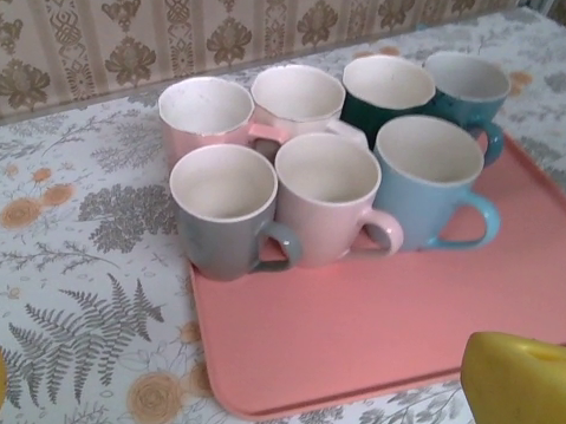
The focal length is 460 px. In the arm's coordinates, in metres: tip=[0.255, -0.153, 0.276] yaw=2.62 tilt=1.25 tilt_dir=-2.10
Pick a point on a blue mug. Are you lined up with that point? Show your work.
Blue mug: at (428, 157)
Where the gripper would land if lowered straight down: below the picture
Gap right in the picture ≈ 0.172 m
Gap up in the picture ≈ 0.256 m
Picture right, in the arm's axes = (cos(yaw), sin(yaw)) = (cos(2.62), sin(2.62)) = (-0.867, 0.498)
Picture up, in the arm's axes = (-sin(yaw), cos(yaw)) = (-0.498, -0.867)
Move = gap right × picture right + gap up × picture up = 0.172 × (-0.867, 0.498) + 0.256 × (-0.498, -0.867) = (-0.277, -0.136) m
Target = tip + move = (0.255, -0.153) + (-0.277, -0.136) = (-0.022, -0.289) m
Distance to move = √((-0.277)² + (-0.136)²) = 0.309 m
Lined up (within 0.02 m)? 0.309 ≥ 0.02, so no
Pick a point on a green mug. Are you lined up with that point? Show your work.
Green mug: at (389, 87)
Where the gripper would land if lowered straight down: below the picture
Gap right in the picture ≈ 0.156 m
Gap up in the picture ≈ 0.337 m
Picture right, in the arm's axes = (cos(yaw), sin(yaw)) = (cos(2.62), sin(2.62)) = (-0.867, 0.498)
Picture up, in the arm's axes = (-sin(yaw), cos(yaw)) = (-0.498, -0.867)
Move = gap right × picture right + gap up × picture up = 0.156 × (-0.867, 0.498) + 0.337 × (-0.498, -0.867) = (-0.303, -0.214) m
Target = tip + move = (0.255, -0.153) + (-0.303, -0.214) = (-0.048, -0.367) m
Distance to move = √((-0.303)² + (-0.214)²) = 0.371 m
Lined up (within 0.02 m)? 0.371 ≥ 0.02, so no
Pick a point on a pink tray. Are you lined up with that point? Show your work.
Pink tray: at (299, 340)
Where the gripper would land if lowered straight down: below the picture
Gap right in the picture ≈ 0.057 m
Gap up in the picture ≈ 0.134 m
Picture right, in the arm's axes = (cos(yaw), sin(yaw)) = (cos(2.62), sin(2.62)) = (-0.867, 0.498)
Picture up, in the arm's axes = (-sin(yaw), cos(yaw)) = (-0.498, -0.867)
Move = gap right × picture right + gap up × picture up = 0.057 × (-0.867, 0.498) + 0.134 × (-0.498, -0.867) = (-0.116, -0.088) m
Target = tip + move = (0.255, -0.153) + (-0.116, -0.088) = (0.139, -0.241) m
Distance to move = √((-0.116)² + (-0.088)²) = 0.146 m
Lined up (within 0.02 m)? 0.146 ≥ 0.02, so no
